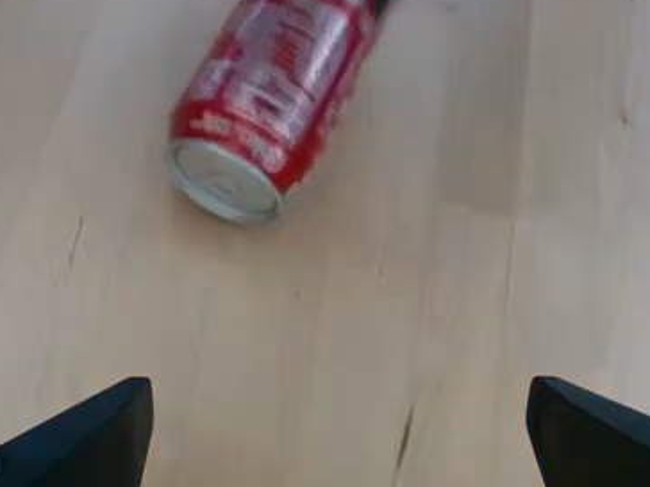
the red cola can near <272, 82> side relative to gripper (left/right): left
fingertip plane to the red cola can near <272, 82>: 14 cm
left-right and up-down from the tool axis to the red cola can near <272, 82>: left by 1 cm, up by 6 cm
